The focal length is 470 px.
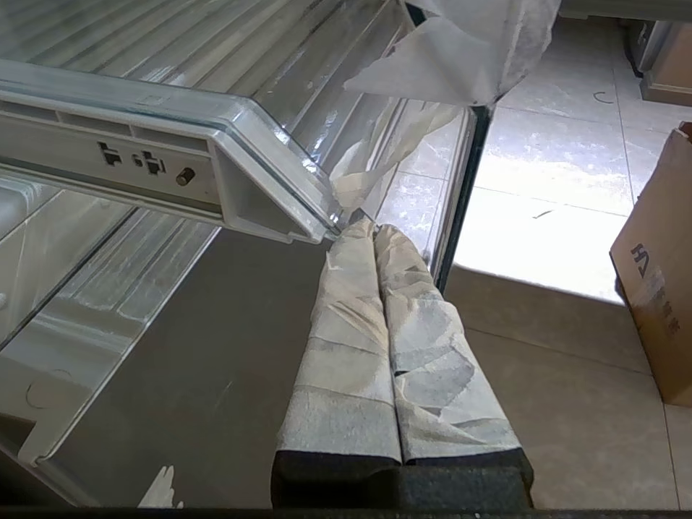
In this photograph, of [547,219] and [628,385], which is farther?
[547,219]

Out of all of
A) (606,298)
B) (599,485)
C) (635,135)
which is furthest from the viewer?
(635,135)

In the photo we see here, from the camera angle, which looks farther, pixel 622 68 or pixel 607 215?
pixel 622 68

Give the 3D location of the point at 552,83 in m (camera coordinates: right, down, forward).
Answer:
(1.009, -0.864, 2.359)

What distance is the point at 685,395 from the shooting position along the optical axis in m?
1.091

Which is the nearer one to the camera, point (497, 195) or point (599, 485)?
point (599, 485)

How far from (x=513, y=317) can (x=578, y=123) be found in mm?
1190

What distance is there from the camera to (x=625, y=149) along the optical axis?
1904 millimetres

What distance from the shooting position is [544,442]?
1041 millimetres

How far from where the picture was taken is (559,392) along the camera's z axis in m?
1.130

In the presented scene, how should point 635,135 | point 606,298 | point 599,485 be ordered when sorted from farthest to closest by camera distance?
point 635,135, point 606,298, point 599,485

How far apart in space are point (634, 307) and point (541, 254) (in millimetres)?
288

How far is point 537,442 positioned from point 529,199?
2.977 ft

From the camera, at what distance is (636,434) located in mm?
1065

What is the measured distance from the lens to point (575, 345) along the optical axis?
1.229m

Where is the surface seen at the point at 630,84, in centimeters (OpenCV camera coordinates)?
(137.0, -84.3, 233.0)

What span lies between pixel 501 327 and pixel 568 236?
1.585ft

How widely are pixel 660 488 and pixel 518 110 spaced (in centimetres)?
164.2

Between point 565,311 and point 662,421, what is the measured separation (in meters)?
0.339

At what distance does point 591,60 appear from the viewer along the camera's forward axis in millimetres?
2476

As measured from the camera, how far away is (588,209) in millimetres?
1639

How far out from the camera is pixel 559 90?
230.2 cm

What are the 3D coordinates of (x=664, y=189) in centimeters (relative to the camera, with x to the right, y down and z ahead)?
(80.3, -17.6, 122.0)
